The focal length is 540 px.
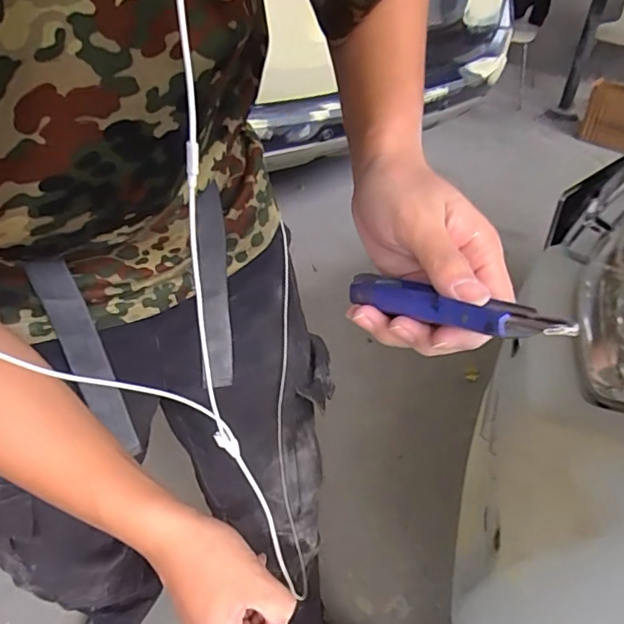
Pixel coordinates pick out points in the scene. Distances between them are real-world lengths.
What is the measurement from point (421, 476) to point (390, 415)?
182 millimetres

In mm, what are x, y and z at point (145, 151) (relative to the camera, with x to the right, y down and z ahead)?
(-98, -95, 319)

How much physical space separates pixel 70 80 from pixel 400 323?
20.5 cm

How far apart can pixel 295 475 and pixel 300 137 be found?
3.393ft

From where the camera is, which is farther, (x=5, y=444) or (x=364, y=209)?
(x=5, y=444)

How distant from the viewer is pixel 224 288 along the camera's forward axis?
21.53 inches

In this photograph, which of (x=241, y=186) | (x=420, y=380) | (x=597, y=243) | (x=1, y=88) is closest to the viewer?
(x=1, y=88)

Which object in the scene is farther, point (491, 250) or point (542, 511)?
point (542, 511)

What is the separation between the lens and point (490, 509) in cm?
57.3

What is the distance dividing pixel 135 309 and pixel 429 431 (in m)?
1.09

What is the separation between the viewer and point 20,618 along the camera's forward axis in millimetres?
991

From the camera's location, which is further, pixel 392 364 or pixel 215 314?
pixel 392 364

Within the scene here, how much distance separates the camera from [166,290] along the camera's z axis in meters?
0.51

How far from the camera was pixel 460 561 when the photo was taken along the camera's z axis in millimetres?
563

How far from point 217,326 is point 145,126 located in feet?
0.93

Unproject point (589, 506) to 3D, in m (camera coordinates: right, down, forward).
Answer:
(0.172, 0.121, 0.335)

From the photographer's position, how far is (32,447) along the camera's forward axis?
1.170 feet

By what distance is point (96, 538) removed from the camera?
0.64 metres

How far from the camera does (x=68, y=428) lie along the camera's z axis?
37.0 centimetres

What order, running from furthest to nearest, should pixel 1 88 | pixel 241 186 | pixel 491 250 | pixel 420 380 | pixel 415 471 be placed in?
pixel 420 380 → pixel 415 471 → pixel 241 186 → pixel 491 250 → pixel 1 88

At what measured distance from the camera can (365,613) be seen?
0.99m

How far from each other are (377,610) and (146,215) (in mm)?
912

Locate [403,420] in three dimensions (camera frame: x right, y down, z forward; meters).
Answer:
(0.243, 0.289, 1.444)
